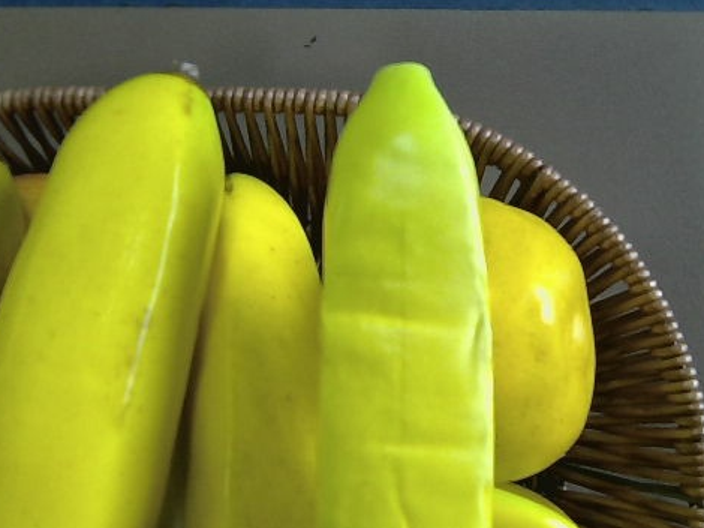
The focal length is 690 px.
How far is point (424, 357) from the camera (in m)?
0.128
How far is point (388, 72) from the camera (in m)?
0.147
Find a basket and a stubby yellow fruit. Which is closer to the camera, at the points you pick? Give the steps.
Basket: at (637, 480), depth ≈ 21.1 cm
Stubby yellow fruit: at (542, 338), depth ≈ 16.9 cm
Compare the depths: 16.9 < 21.1
Closer: stubby yellow fruit
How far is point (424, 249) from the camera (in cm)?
13.1
